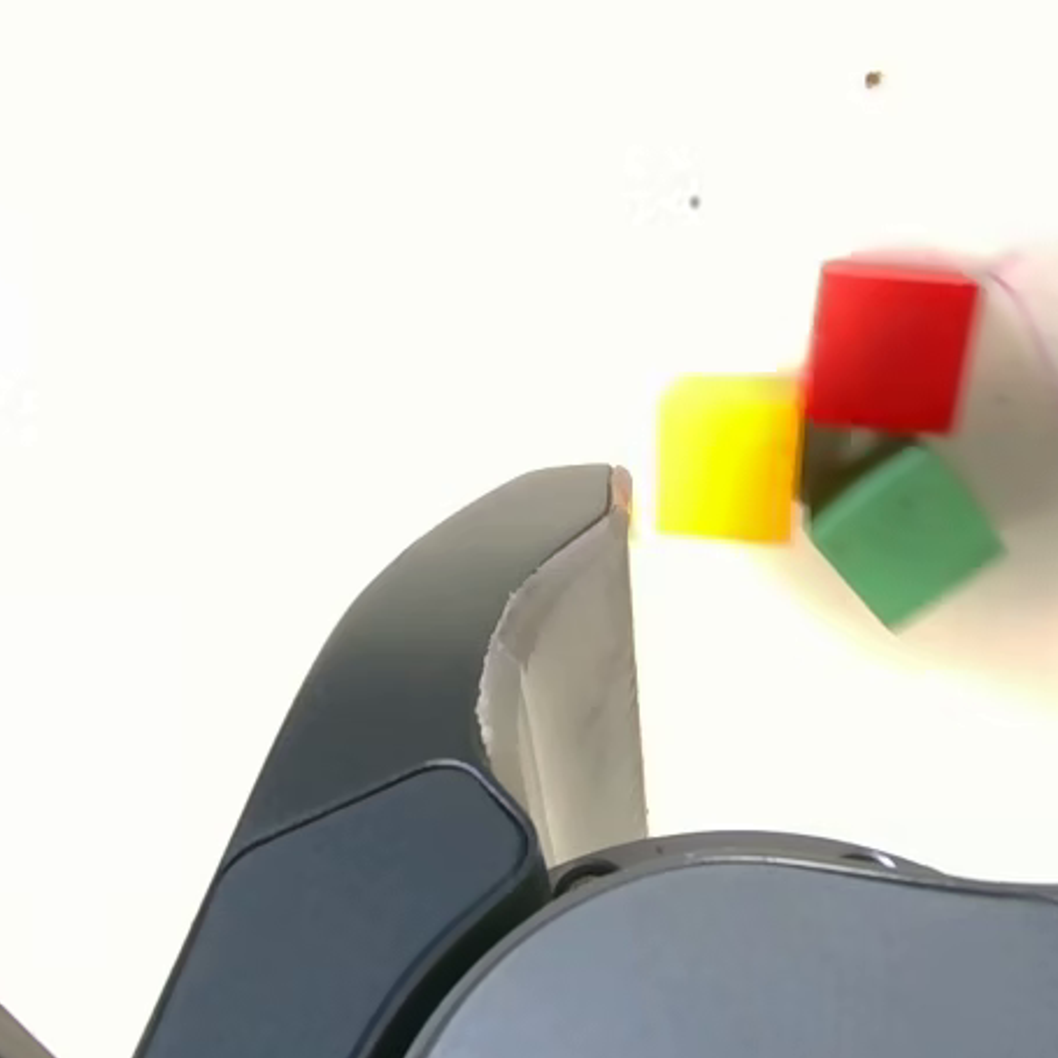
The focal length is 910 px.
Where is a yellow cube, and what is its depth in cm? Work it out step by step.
Position in the image: (724, 459)
Edge pixels: (655, 454), (802, 459)
Span in pixels = sqrt((802 - 655)^2 + (459 - 454)^2) = 147 px
Physical span ≈ 4.1 cm
Distance from the camera = focal length * physical span / span in pixels = 910 * 4.1 / 147 = 25.4 cm
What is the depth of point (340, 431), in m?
0.317
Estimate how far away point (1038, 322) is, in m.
0.263
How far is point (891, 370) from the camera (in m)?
0.238
